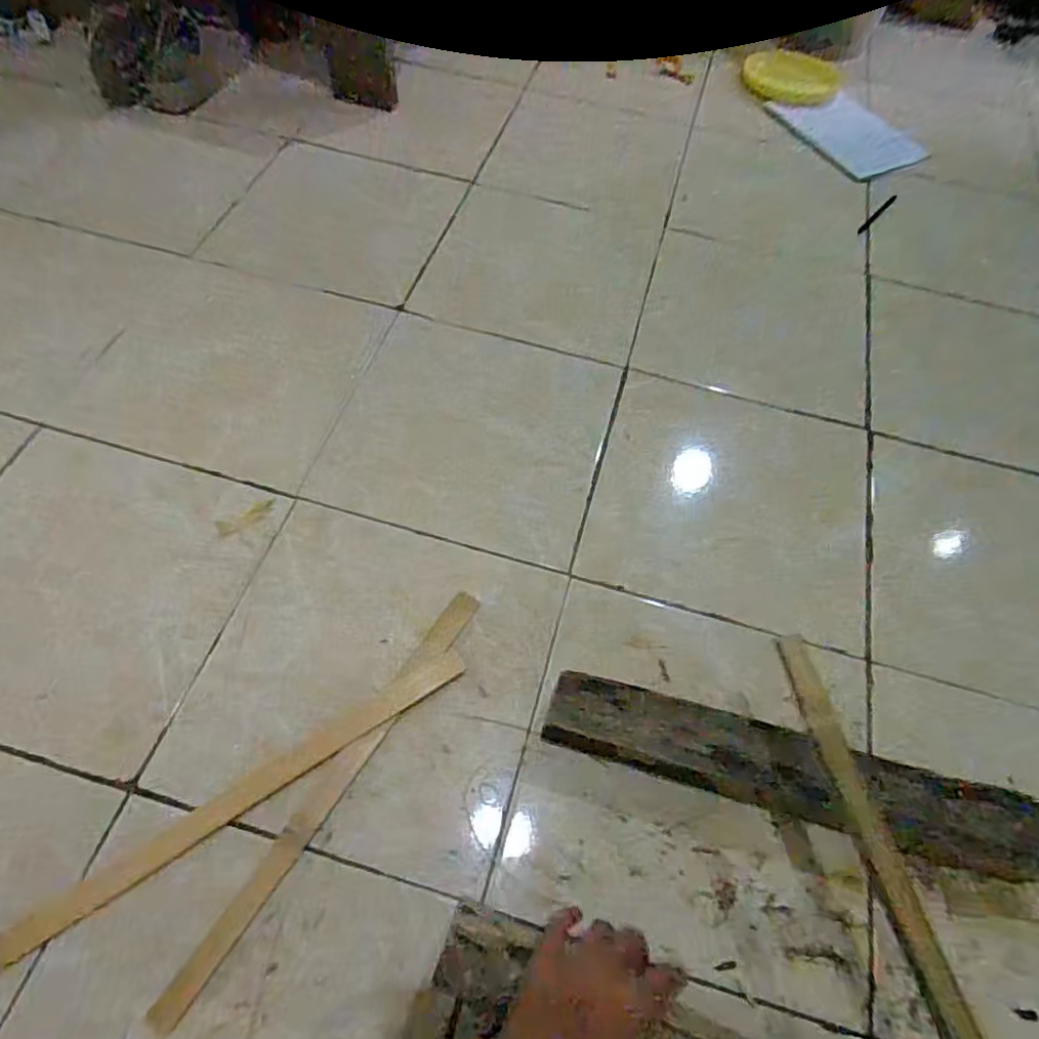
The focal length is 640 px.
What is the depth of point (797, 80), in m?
1.136
